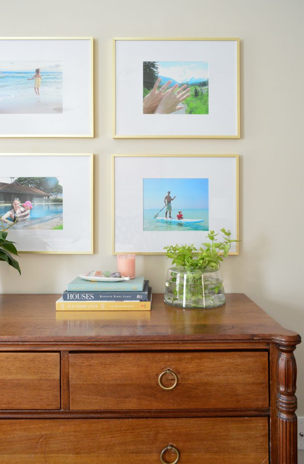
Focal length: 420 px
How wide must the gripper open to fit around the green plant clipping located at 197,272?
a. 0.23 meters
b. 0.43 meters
a
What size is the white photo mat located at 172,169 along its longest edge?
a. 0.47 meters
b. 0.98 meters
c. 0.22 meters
a
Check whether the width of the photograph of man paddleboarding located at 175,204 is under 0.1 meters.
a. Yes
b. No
b
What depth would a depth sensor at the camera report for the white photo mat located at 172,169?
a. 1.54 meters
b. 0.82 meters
a
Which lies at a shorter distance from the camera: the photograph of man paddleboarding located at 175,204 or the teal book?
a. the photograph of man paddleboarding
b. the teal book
b
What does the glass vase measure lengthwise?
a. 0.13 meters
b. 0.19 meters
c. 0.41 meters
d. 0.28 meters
b
